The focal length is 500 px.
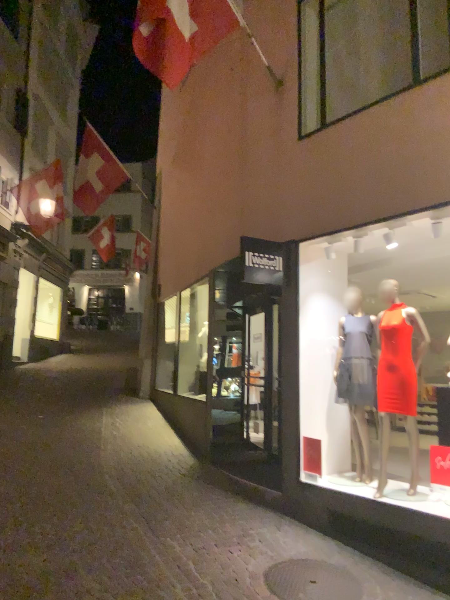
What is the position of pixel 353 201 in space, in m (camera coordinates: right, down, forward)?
(1.21, -0.86, 4.63)

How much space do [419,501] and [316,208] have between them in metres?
2.78

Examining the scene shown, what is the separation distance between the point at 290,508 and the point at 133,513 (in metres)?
1.49

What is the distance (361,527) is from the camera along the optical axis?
419cm

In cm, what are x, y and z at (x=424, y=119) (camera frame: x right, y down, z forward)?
(165, -143, 411)

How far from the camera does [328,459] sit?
193 inches

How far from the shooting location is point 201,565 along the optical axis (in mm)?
3686

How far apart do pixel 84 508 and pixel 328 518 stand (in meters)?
2.18

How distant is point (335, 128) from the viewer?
192 inches

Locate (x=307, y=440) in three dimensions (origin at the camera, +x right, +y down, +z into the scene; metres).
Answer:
(0.81, 1.43, 4.86)

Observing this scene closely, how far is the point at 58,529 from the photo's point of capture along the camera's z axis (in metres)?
3.99

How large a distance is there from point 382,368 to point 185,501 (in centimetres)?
229

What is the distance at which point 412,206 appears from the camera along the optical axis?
4.16 m

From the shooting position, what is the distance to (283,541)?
4.18m

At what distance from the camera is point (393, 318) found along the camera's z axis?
14.6 feet

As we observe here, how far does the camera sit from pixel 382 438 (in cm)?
438
